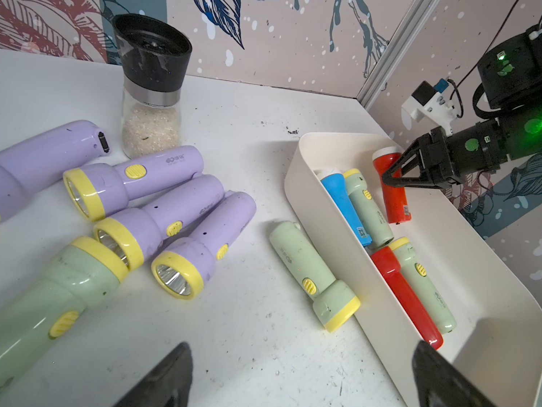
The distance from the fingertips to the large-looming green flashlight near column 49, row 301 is seventeen centimetres.
